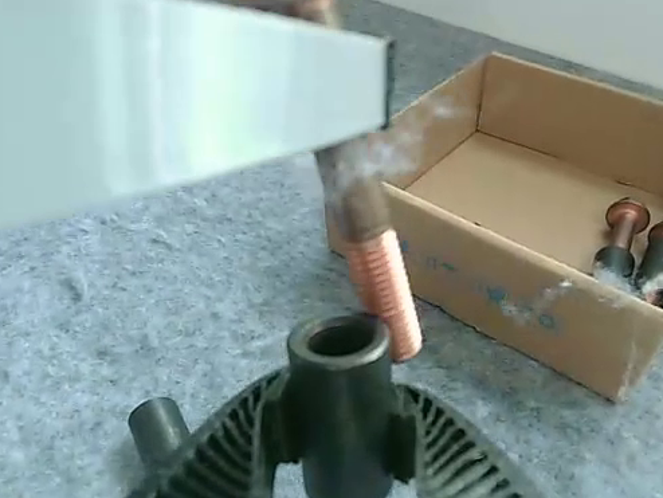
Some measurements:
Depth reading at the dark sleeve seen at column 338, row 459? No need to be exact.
It's roughly 11 centimeters from the lens.
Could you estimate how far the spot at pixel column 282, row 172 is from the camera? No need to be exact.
Estimated at 36 centimeters.
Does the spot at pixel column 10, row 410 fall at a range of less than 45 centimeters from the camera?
yes
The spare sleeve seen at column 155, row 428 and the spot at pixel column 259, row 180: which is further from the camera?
Farther: the spot at pixel column 259, row 180
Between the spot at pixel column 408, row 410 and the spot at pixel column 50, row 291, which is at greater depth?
Farther: the spot at pixel column 50, row 291
